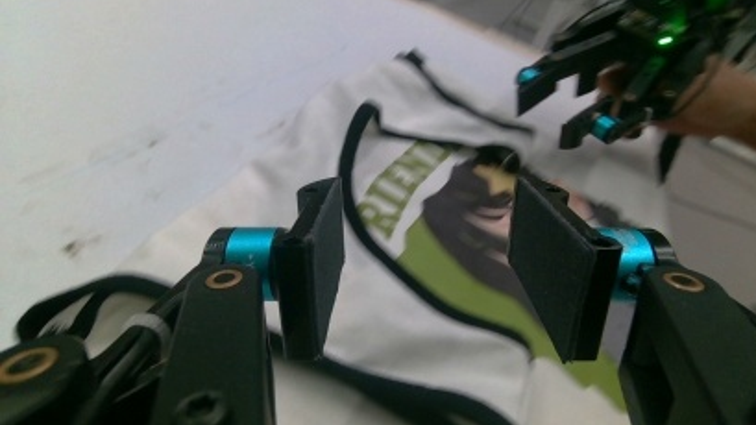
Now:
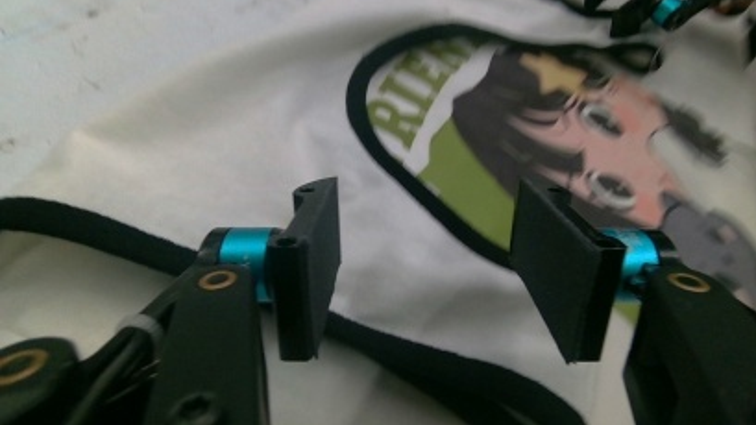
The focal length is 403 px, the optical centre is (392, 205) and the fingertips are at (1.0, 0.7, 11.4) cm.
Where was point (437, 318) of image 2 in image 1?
[410, 362]
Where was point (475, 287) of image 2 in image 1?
[441, 340]
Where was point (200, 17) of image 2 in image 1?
[230, 143]
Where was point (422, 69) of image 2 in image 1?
[398, 178]
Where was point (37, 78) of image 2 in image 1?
[115, 192]
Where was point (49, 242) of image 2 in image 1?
[134, 302]
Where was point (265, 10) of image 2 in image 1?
[277, 136]
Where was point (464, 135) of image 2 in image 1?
[432, 229]
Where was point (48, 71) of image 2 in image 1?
[122, 186]
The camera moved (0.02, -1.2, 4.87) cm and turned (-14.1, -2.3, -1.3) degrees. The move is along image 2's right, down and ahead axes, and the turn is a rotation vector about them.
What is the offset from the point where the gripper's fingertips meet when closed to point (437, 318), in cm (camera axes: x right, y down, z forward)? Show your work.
Same point in image 1: (410, 362)
Lens distortion: small
With the camera's turn undone = (410, 362) rotated by (14.1, 2.3, 1.3) degrees = (422, 257)
Parallax in y = 257 - 318 = -61 px
Pixels from centre = 257 - 205 = 52 px
Depth = (focal length × move down - pixels from centre × move ahead) / parallax = (403 × (-1.2) - 52 × 4.87) / (-61) = (-483.6 - 253.24) / (-61) = -736.84 / (-61) = 12.1 cm
Right of the camera = (x - centre x) × depth / focal length = (437 - 392) × 12.1 / 403 = 1.4 cm
Down from the camera = (y - centre y) × depth / focal length = (318 - 205) × 12.1 / 403 = 3.4 cm
Offset = (right, down, depth) - fingertips = (1.4, 3.4, 12.1) - (1.0, 0.7, 11.4) = (0.4, 2.7, 0.7) cm
Is that point where the fingertips would close? no
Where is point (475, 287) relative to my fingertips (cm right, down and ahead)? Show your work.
Same point in image 1: (441, 340)
Lens distortion: small
With the camera's turn undone = (441, 340) rotated by (14.1, 2.3, 1.3) degrees = (453, 238)
Parallax in y = 238 - 287 = -49 px
Pixels from centre = 238 - 205 = 33 px
Depth = (focal length × move down - pixels from centre × move ahead) / parallax = (403 × (-1.2) - 33 × 4.87) / (-49) = (-483.6 - 160.71) / (-49) = -644.31 / (-49) = 13.1 cm
Right of the camera = (x - centre x) × depth / focal length = (475 - 392) × 13.1 / 403 = 2.7 cm
Down from the camera = (y - centre y) × depth / focal length = (287 - 205) × 13.1 / 403 = 2.7 cm
Offset = (right, down, depth) - fingertips = (2.7, 2.7, 13.1) - (1.0, 0.7, 11.4) = (1.7, 2.0, 1.7) cm
Is that point where the fingertips would close? no
